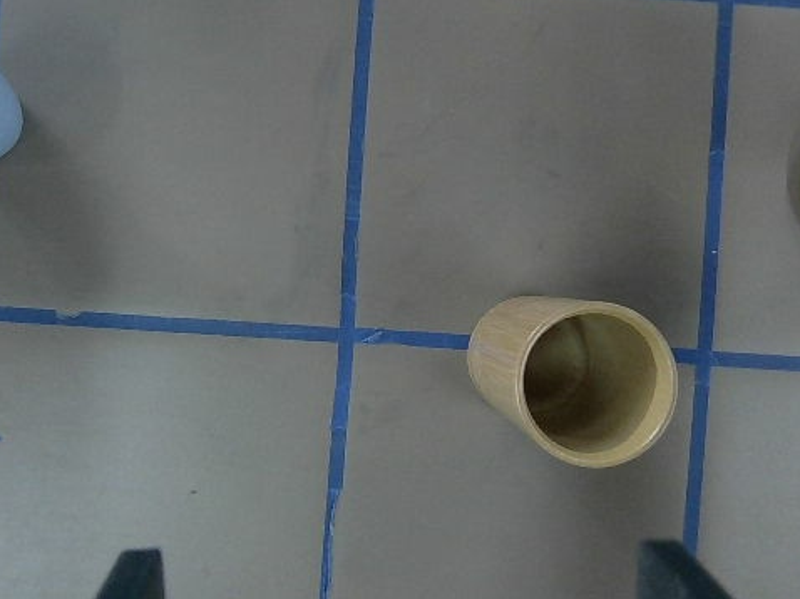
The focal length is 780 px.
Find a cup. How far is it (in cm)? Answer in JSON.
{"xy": [581, 372], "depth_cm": 49.9}
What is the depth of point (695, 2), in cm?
51.2
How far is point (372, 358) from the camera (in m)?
0.51
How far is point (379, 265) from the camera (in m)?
0.51
